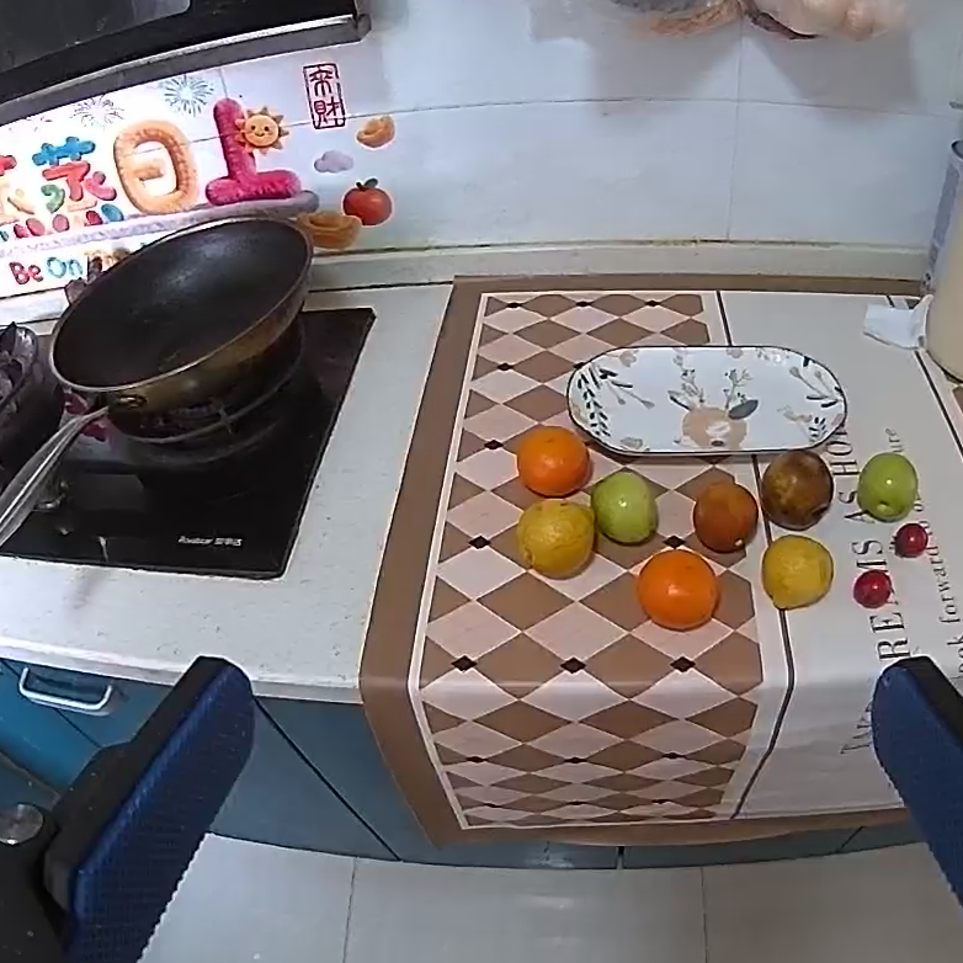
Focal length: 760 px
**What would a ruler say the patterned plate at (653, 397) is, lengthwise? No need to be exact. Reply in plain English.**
Best guess, 283mm.

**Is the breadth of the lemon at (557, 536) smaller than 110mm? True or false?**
true

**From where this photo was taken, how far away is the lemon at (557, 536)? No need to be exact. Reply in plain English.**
About 596mm from the camera.

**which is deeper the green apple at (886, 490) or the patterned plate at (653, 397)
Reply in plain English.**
That's the patterned plate.

